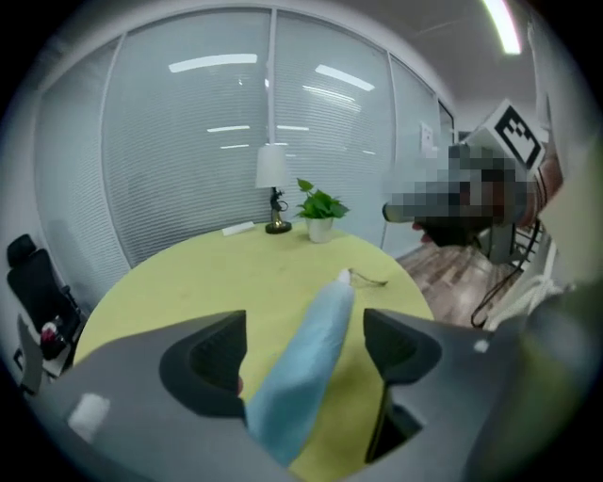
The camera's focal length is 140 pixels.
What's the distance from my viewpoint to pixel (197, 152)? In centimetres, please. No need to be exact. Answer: 58 centimetres
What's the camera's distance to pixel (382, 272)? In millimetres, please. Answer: 346 millimetres
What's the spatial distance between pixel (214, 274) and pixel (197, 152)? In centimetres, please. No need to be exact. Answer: 68 centimetres
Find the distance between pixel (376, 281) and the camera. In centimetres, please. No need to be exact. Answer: 31 centimetres
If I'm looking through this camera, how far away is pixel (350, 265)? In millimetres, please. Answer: 387 millimetres
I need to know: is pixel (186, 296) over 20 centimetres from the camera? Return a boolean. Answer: True
